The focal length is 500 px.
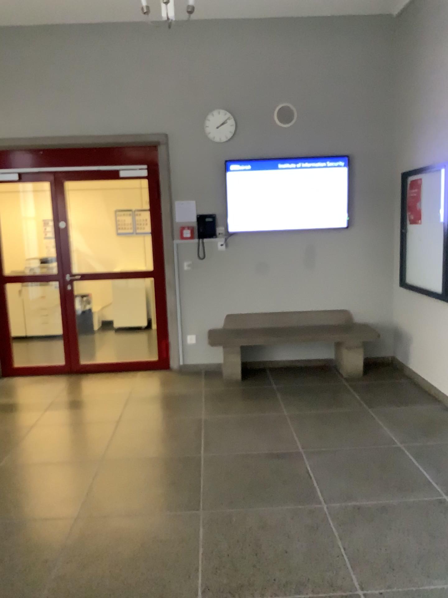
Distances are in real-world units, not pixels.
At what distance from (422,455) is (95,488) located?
212 cm

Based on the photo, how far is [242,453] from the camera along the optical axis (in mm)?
3465

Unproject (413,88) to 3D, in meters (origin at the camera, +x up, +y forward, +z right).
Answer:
(1.91, 4.71, 1.79)

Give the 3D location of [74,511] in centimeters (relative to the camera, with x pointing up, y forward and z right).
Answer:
(-123, 282, -83)

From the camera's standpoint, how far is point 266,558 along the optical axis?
7.86ft

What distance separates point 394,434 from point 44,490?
7.94 feet

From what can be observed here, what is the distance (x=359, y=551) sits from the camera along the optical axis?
2414 millimetres

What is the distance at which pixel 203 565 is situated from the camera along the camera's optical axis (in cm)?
237

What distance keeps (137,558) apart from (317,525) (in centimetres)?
93

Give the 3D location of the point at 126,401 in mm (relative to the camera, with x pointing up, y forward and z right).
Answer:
(-989, 4531, -878)

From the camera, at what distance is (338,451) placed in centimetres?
344

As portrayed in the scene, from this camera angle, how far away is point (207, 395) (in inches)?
183

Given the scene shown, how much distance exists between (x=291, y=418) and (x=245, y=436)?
1.65 ft

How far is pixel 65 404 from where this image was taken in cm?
450

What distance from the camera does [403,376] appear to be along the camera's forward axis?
474 centimetres

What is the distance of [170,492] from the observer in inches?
117
